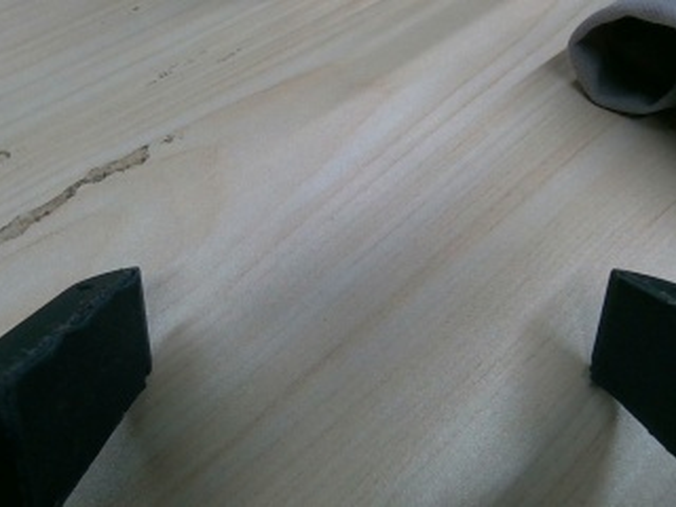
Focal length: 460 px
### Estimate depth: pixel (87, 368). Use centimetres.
About 6.7 centimetres from the camera.

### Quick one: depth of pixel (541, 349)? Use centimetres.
I'd say 10.2 centimetres.

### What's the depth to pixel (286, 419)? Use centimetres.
About 9.4 centimetres.

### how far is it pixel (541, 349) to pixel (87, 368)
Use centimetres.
I get 8.9 centimetres.

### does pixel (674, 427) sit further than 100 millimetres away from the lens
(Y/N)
N

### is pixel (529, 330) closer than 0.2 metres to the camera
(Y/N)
Y

